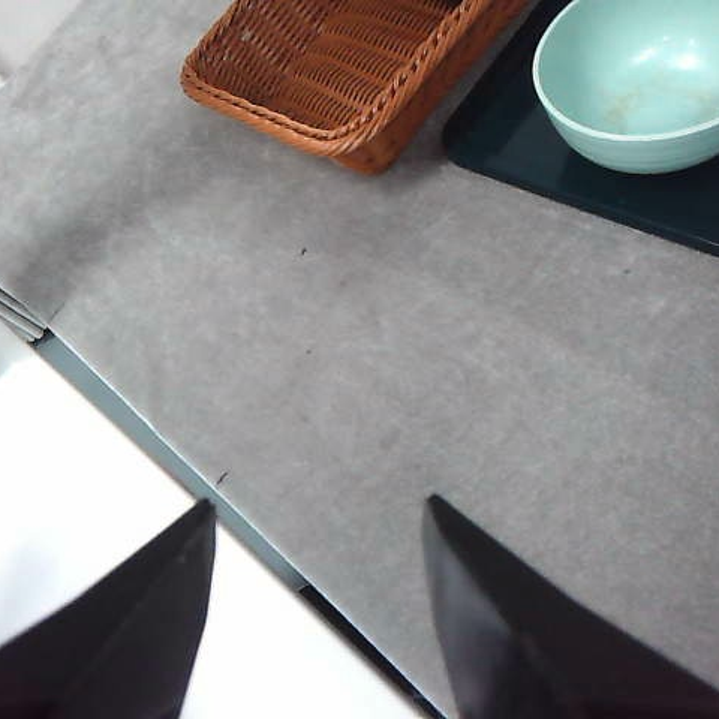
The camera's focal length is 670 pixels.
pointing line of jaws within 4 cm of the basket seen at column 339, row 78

no

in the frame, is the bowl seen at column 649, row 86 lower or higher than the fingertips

higher

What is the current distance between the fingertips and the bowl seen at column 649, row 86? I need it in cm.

about 36.3 cm

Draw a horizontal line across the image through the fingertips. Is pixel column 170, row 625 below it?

yes

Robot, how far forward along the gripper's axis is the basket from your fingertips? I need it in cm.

about 43.1 cm

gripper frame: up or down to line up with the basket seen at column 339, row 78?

up

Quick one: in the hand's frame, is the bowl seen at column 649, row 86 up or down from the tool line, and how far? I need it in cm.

up 7.6 cm

